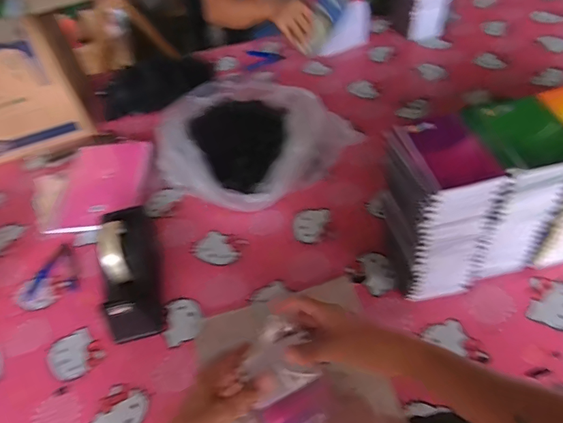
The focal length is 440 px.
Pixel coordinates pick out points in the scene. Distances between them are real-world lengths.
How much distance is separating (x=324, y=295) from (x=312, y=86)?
2.154ft

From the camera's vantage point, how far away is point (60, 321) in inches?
28.62

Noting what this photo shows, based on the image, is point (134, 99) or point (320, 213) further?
point (134, 99)

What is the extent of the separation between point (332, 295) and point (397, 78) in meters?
0.70

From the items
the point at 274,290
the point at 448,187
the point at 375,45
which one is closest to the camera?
the point at 448,187

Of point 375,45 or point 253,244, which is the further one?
point 375,45

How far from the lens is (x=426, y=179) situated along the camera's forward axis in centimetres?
51.0

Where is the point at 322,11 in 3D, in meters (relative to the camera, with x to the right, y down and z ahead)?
(0.094, -0.465, 1.017)

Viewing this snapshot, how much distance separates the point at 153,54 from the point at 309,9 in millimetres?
1796

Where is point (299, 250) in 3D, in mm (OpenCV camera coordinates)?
(31, 67, 744)

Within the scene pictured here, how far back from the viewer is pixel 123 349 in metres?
0.67

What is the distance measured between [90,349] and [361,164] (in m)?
0.57

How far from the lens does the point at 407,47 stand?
1174 millimetres

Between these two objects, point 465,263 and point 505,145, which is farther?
point 465,263

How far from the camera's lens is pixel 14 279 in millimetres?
789

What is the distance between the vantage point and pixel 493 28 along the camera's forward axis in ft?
3.94

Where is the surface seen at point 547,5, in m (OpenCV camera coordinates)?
(0.802, -0.619, 1.317)

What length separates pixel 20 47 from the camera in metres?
0.89

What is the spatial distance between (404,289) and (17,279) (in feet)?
2.22

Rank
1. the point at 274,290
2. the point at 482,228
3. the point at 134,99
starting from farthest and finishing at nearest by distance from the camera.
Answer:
the point at 134,99, the point at 274,290, the point at 482,228

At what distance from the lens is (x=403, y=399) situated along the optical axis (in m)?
0.57

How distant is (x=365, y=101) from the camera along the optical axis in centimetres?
100.1

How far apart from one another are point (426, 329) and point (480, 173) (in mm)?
255
